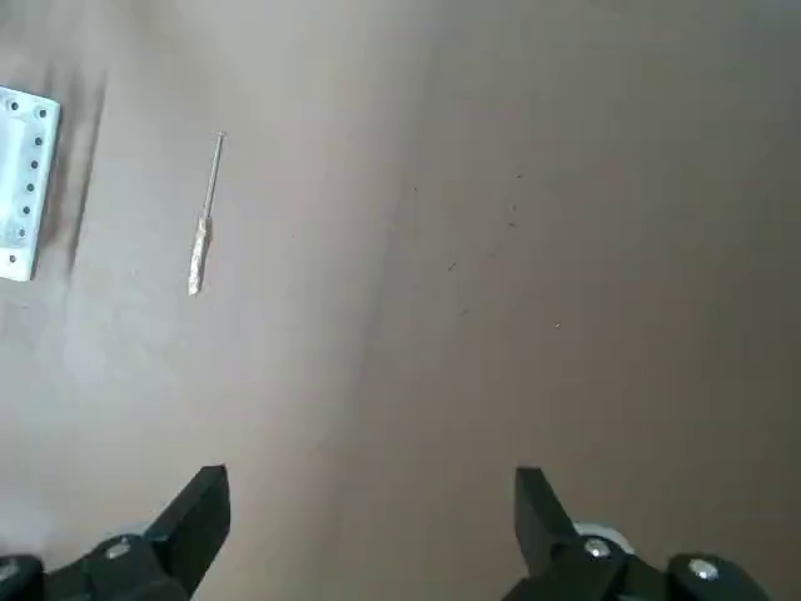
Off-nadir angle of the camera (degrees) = 5
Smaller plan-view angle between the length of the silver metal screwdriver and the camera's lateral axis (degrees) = 79
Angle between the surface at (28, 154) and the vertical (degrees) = 71
